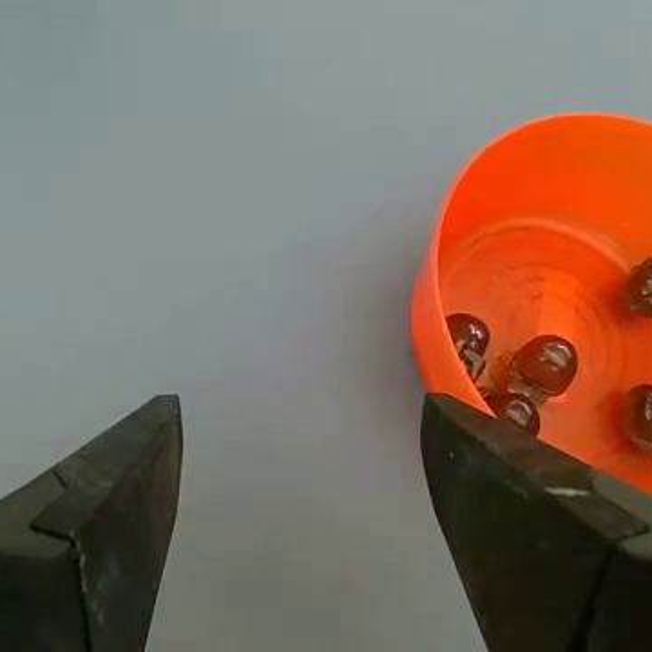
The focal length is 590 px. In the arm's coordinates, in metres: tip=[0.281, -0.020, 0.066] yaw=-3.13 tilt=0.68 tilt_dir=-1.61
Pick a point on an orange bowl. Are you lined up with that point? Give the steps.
Orange bowl: at (616, 310)
Spot straight below the gripper: (275, 461)
Error right in the image ≈ 0.120 m
Error up in the image ≈ 0.052 m
Image right, in the arm's axes = (cos(yaw), sin(yaw)) = (cos(-3.13), sin(-3.13)) = (-1.000, -0.012)
Image up, in the arm's axes = (-sin(yaw), cos(yaw)) = (0.012, -1.000)
Move = error right × image right + error up × image up = 0.120 × (-1.000, -0.012) + 0.052 × (0.012, -1.000) = (-0.119, -0.053) m
New position = tip + move = (0.281, -0.020) + (-0.119, -0.053) = (0.162, -0.073) m
Length of the move = √((-0.119)² + (-0.053)²) = 0.130 m
Lined up (within 0.02 m)? 0.130 ≥ 0.02, so no
